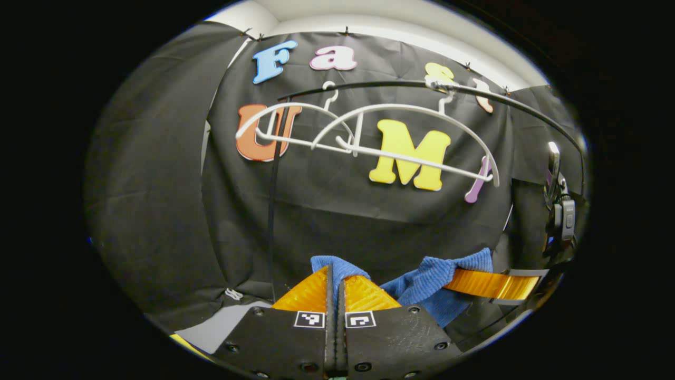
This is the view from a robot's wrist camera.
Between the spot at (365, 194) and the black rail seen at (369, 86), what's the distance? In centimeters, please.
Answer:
47.3 cm
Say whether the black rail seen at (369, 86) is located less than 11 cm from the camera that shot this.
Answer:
nope
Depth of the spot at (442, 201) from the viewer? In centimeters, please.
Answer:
66.6 cm
